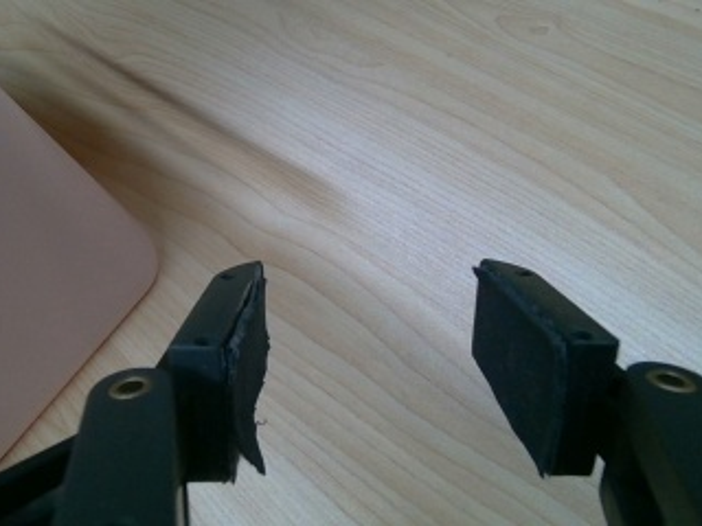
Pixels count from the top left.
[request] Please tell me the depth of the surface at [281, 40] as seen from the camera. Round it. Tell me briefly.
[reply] The camera is separated from the surface at [281, 40] by 0.27 meters.
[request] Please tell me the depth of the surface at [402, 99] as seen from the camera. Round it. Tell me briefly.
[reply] The camera is separated from the surface at [402, 99] by 0.25 meters.
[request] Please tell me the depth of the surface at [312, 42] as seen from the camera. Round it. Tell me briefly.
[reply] The camera is separated from the surface at [312, 42] by 0.27 meters.
